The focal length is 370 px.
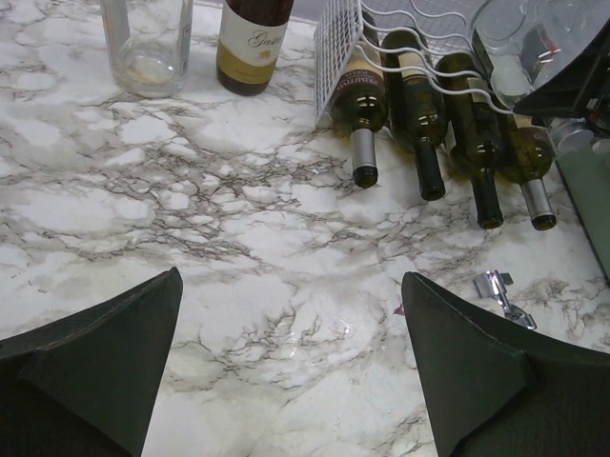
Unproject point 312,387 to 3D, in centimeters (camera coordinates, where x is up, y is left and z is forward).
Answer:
(-14.4, -0.4, 34.8)

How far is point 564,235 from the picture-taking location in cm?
57.7

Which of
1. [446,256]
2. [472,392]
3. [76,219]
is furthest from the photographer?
[446,256]

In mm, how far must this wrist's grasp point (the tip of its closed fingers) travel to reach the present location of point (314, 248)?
270

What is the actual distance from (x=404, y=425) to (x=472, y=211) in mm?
312

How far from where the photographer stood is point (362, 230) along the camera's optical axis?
45.3cm

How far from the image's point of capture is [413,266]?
452 millimetres

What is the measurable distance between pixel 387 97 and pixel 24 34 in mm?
437

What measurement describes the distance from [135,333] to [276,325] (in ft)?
0.859

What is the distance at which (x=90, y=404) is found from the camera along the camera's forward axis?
0.286 feet

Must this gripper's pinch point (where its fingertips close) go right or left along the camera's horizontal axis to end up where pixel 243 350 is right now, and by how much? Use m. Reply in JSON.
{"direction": "left", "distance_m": 0.053}

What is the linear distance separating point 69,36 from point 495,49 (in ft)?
1.818

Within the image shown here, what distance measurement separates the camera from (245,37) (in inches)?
16.50

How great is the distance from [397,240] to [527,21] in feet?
1.226

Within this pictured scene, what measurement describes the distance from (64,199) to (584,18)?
26.32 inches

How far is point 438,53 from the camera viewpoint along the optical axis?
585 mm

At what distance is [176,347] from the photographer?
0.326 metres

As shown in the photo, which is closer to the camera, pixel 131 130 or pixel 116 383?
pixel 116 383

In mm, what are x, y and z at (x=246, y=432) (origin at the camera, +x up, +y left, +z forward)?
(-168, 52, 313)

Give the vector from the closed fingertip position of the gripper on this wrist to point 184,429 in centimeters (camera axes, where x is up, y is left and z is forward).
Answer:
(-14.0, 9.3, 15.0)

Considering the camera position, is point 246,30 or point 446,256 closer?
point 246,30

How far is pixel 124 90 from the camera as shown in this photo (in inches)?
17.15

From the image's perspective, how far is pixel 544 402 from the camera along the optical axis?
0.061 meters

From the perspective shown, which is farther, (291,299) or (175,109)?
(175,109)

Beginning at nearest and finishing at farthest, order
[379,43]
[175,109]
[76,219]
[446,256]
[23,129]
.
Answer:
[76,219]
[23,129]
[175,109]
[446,256]
[379,43]

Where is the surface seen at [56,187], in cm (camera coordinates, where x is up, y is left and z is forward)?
(4.5, 24.3, 35.7)

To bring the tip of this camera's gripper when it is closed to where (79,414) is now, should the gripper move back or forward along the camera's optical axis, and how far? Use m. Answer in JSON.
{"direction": "back", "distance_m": 0.066}
